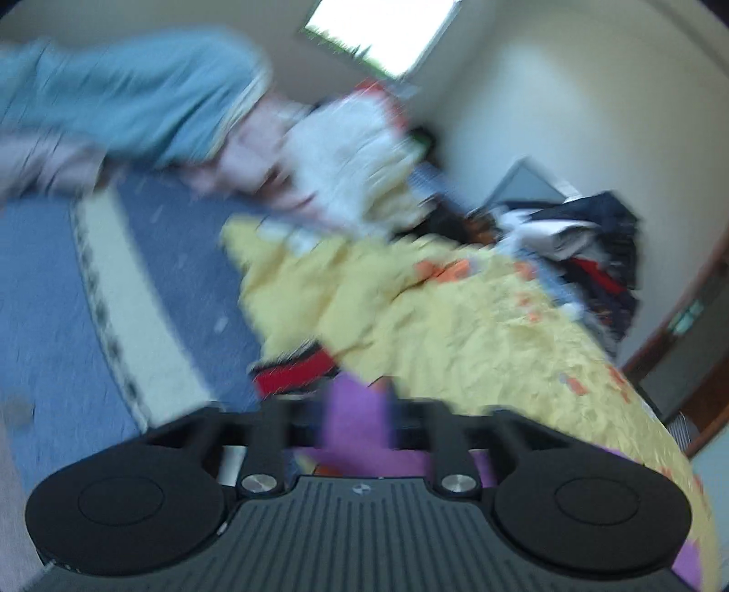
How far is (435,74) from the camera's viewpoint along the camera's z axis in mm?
2277

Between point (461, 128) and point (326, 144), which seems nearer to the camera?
point (326, 144)

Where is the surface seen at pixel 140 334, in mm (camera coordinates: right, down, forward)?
(-180, 24, 236)

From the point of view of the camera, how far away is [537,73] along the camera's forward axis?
2019 mm

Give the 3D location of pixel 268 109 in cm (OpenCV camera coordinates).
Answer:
(-15.4, -32.7, 48.7)

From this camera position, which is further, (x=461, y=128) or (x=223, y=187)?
(x=461, y=128)

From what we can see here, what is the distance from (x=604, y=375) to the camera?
0.64 meters

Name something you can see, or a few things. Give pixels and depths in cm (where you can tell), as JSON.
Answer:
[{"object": "red cuff", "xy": [292, 374], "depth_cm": 24.3}, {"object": "blue blanket", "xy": [46, 296]}]

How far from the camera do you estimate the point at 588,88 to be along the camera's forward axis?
1.80m

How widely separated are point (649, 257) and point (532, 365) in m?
2.38

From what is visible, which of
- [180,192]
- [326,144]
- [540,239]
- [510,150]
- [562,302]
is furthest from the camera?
[510,150]

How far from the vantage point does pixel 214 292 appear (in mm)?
314

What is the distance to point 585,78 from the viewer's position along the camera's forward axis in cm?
178.7

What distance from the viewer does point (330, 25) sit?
147.5 centimetres

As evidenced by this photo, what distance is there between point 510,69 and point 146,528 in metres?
3.20

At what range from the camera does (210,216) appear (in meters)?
0.40

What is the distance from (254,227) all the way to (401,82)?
2.39 m

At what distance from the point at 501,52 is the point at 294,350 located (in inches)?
124.70
